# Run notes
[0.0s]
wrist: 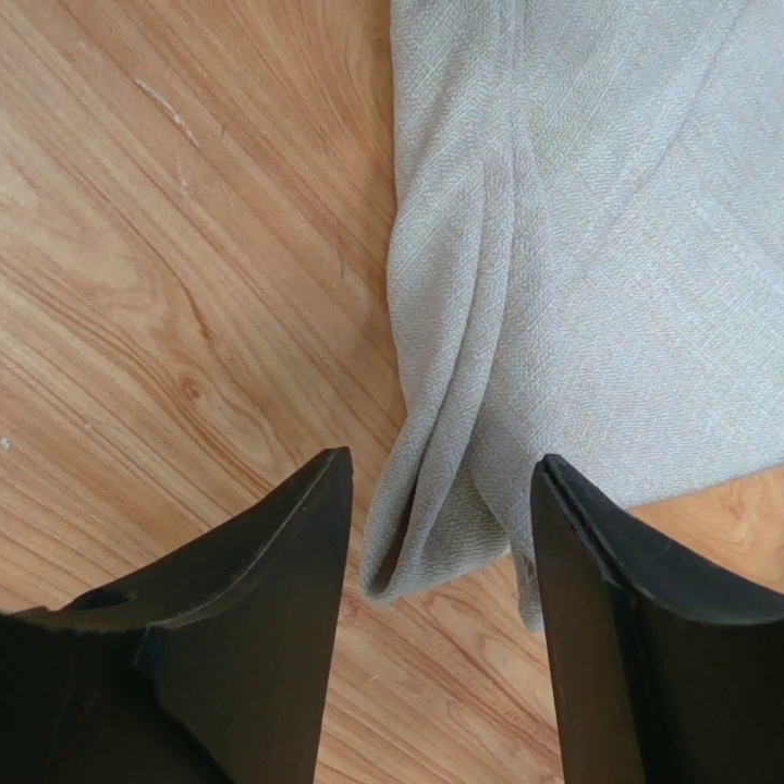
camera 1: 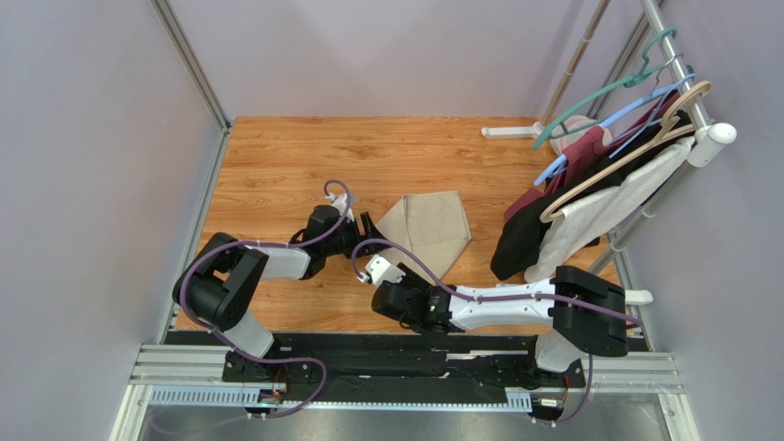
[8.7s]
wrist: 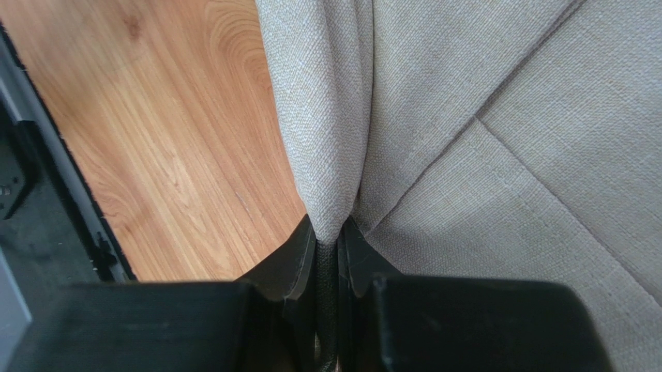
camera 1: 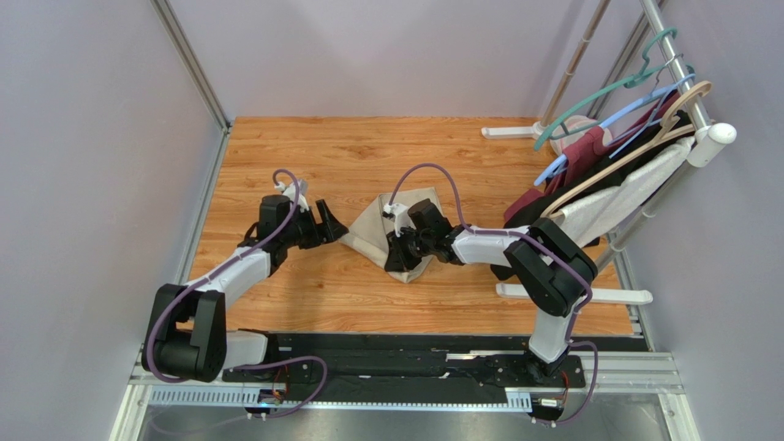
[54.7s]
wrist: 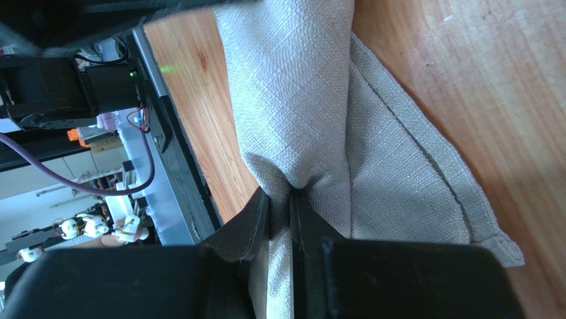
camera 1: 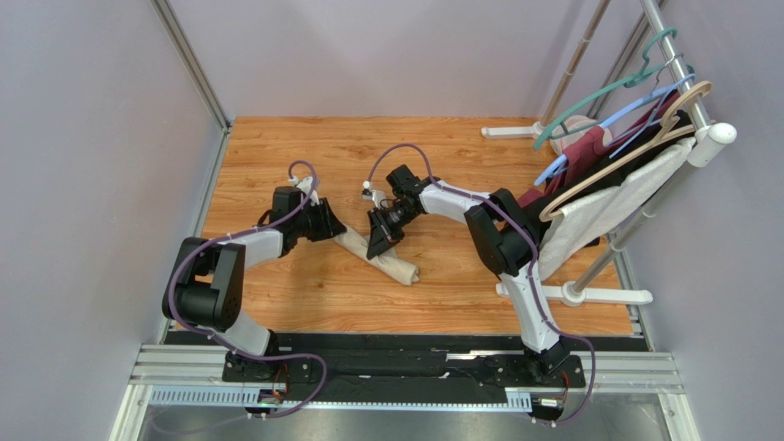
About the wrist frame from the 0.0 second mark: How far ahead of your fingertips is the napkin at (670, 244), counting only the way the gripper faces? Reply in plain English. Roughly 9.6 cm ahead of the tips.
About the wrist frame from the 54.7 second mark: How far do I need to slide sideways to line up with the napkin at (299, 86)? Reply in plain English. Probably 0.8 cm to the right.
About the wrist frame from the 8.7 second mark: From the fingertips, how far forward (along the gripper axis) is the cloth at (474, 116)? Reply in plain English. Approximately 1.6 cm.
